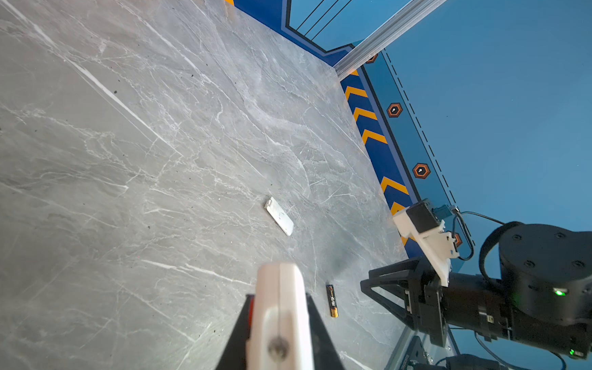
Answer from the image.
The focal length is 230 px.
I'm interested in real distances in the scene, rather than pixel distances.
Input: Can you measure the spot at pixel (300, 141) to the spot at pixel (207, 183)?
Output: 9.5 inches
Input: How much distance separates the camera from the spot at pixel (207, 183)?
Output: 10.9 inches
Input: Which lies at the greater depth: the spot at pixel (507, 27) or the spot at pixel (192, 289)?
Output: the spot at pixel (507, 27)
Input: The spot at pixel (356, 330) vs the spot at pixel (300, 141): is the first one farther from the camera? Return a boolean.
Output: false
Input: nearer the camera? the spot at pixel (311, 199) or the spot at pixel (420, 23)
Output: the spot at pixel (311, 199)
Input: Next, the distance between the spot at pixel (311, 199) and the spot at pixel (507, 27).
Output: 25.2 inches
